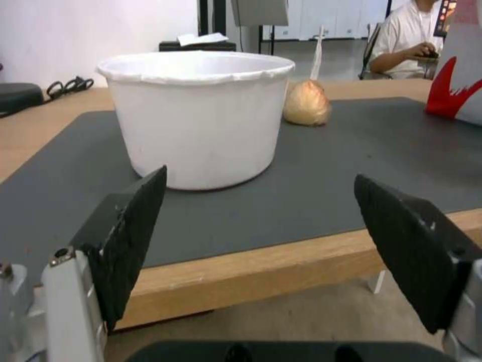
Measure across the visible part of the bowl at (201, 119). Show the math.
Physical span ≈ 18.3 cm
Endpoints: (118, 122), (281, 118)
Apparent span = √((281 − 118)² + (122 − 118)²) = 163 px
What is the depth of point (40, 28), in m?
0.640
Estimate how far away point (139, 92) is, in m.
0.222
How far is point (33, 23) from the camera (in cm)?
63.4
